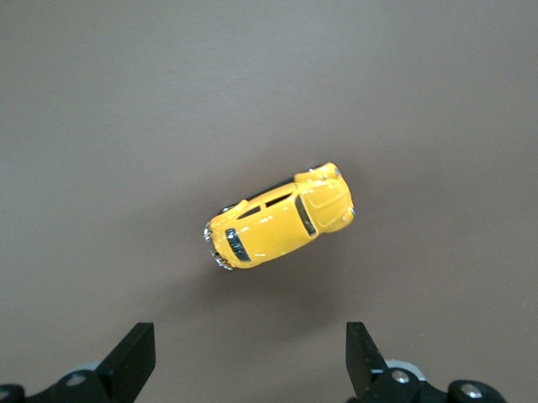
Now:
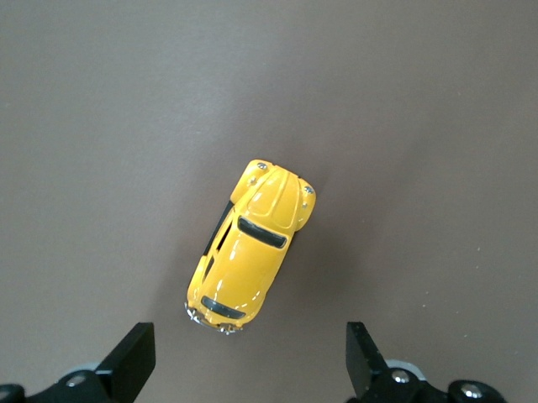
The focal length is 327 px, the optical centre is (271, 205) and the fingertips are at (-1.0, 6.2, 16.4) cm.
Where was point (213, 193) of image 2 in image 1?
[284, 164]
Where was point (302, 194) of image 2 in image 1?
[346, 211]
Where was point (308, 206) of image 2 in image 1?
[344, 222]
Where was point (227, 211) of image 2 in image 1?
[285, 182]
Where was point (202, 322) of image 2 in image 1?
[209, 243]
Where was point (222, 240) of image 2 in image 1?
[274, 201]
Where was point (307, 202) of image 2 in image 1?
[345, 219]
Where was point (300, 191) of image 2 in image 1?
[346, 209]
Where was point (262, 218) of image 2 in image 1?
[311, 207]
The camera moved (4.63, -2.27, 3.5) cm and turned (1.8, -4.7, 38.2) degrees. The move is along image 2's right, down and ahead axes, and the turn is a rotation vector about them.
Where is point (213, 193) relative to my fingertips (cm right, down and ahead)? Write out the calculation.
In image 1: (284, 164)
Lens distortion: small
With the camera's turn undone = (284, 164) rotated by (-1.8, 4.7, -38.2) degrees = (284, 166)
Shift in x = 284 - 213 = 71 px
Pixels from centre = 284 - 271 = 13 px
Depth = (focal length · move right - pixels from centre · move ahead) / shift = (327 · 4.63 - 13 · 3.5) / 71 = (1514.01 - 45.5) / 71 = 1468.51 / 71 = 20.7 cm
Right of the camera = (x - centre x) · depth / focal length = (213 - 271) · 20.7 / 327 = -3.7 cm
Down from the camera = (y - centre y) · depth / focal length = (193 - 205) · 20.7 / 327 = -0.8 cm
From the fingertips = (right, down, depth) - fingertips = (-3.7, -0.8, 20.7) - (-1.0, 6.2, 16.4) = (-2.7, -7.0, 4.3) cm
Between the fingers? no
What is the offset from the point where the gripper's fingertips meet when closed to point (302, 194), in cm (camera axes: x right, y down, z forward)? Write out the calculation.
In image 1: (346, 211)
Lens distortion: small
With the camera's turn undone = (346, 211) rotated by (-1.8, 4.7, -38.2) degrees = (363, 163)
Shift in x = 363 - 302 = 61 px
Pixels from centre = 363 - 271 = 92 px
Depth = (focal length · move right - pixels from centre · move ahead) / shift = (327 · 4.63 - 92 · 3.5) / 61 = (1514.01 - 322) / 61 = 1192.01 / 61 = 19.5 cm
Right of the camera = (x - centre x) · depth / focal length = (302 - 271) · 19.5 / 327 = 1.8 cm
Down from the camera = (y - centre y) · depth / focal length = (194 - 205) · 19.5 / 327 = -0.7 cm
From the fingertips = (right, down, depth) - fingertips = (1.8, -0.7, 19.5) - (-1.0, 6.2, 16.4) = (2.8, -6.9, 3.1) cm
Between the fingers? no
